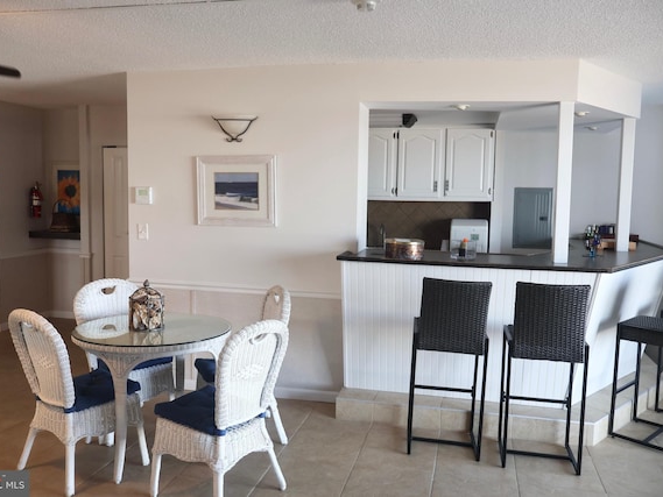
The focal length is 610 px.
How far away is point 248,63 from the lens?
160 inches

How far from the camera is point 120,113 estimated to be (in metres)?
5.94

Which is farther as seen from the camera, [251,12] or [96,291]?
[96,291]

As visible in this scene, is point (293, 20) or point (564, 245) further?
point (564, 245)

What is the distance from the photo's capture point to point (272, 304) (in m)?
3.63

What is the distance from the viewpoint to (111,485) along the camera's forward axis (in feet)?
9.81

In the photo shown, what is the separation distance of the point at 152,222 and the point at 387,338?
1.92 meters

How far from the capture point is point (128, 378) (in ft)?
10.8

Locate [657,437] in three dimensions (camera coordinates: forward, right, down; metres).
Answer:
(3.74, 1.98, 1.14)

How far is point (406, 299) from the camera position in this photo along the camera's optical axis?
12.7 ft

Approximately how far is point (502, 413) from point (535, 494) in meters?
0.64

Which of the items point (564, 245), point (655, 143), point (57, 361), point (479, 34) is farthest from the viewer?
point (655, 143)

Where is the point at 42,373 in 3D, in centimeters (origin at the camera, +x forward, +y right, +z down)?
(286, -136, 59)

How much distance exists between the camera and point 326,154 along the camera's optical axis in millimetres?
4105

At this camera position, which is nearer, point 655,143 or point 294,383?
point 294,383

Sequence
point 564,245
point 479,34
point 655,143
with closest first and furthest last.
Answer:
1. point 479,34
2. point 564,245
3. point 655,143

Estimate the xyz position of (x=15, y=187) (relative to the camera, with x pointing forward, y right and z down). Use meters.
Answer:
(6.13, -3.19, -0.61)

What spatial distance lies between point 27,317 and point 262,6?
1.78 metres

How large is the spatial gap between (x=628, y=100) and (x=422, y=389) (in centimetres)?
257

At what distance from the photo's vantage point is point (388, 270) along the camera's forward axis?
12.5 ft

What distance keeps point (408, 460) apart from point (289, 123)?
2269 millimetres

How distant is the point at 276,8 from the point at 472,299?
1785 mm

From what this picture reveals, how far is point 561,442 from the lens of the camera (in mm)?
3599
